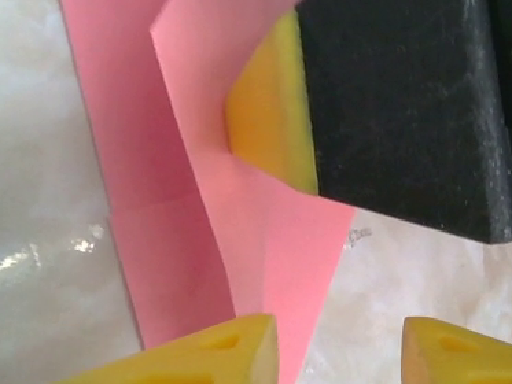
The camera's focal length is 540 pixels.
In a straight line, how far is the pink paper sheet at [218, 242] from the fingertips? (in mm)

67 mm

